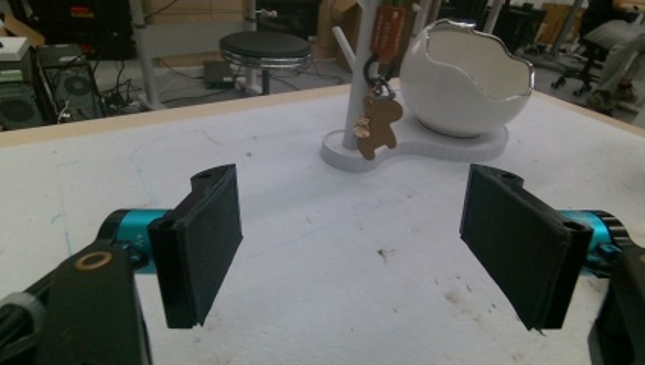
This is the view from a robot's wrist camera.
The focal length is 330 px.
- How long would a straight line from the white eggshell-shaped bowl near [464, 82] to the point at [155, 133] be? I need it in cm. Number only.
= 29.4
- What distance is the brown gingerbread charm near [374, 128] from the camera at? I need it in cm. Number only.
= 27.5
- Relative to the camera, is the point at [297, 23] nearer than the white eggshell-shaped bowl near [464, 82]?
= no
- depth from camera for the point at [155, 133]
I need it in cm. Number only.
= 31.8
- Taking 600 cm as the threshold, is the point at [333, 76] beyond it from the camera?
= no
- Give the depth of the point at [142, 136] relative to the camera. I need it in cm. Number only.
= 31.1
